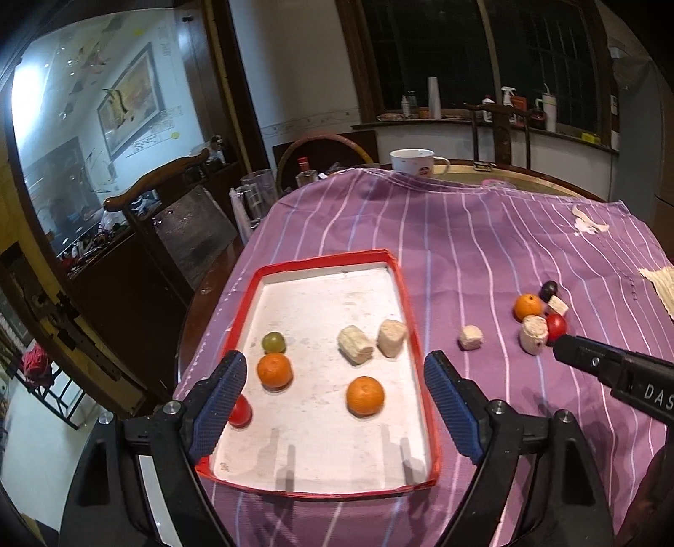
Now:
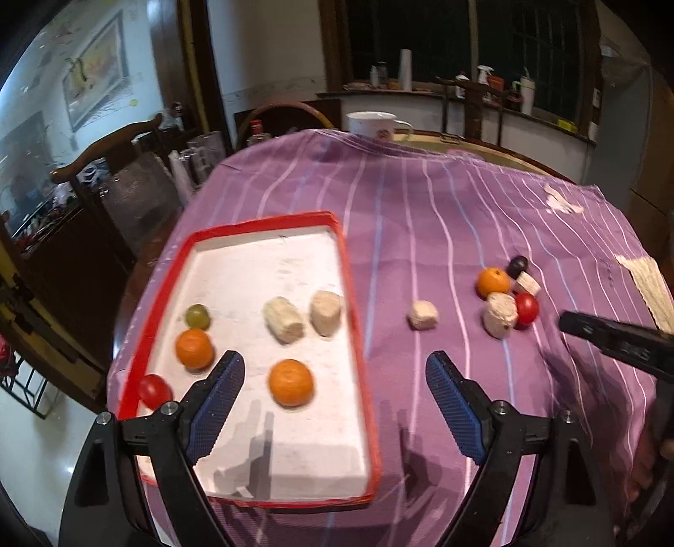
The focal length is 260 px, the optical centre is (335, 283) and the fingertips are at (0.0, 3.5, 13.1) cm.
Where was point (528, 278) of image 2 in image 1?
[558, 300]
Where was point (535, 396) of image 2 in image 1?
[564, 403]
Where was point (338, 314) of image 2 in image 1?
[401, 339]
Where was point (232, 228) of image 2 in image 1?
[297, 264]
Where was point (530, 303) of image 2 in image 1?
[559, 322]
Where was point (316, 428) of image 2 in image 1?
[386, 432]
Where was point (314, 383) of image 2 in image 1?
[384, 395]
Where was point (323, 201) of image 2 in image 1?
[377, 238]
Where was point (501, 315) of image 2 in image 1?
[534, 334]
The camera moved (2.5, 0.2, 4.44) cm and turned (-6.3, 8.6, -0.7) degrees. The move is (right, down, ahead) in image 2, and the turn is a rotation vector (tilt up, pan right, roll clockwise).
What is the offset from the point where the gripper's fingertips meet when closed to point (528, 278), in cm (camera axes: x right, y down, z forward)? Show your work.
In image 1: (558, 300)
Lens distortion: too large to triangulate
Depth by eye ≈ 21.9 cm
Right of the camera ≈ 20.5 cm
Down from the camera ≈ -0.5 cm
From the fingertips = (right, down, depth) - fingertips = (20.5, -0.5, 21.9) - (0.0, 3.5, 13.1) = (20.5, -4.0, 8.8) cm
Between the fingers? no
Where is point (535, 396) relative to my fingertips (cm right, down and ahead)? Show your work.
In image 1: (564, 403)
Lens distortion: too large to triangulate
Depth by eye ≈ 15.4 cm
Right of the camera ≈ 16.8 cm
Down from the camera ≈ 9.5 cm
From the fingertips = (right, down, depth) - fingertips = (16.8, 9.5, 15.4) - (0.0, 3.5, 13.1) = (16.8, 6.0, 2.3) cm
Between the fingers? no
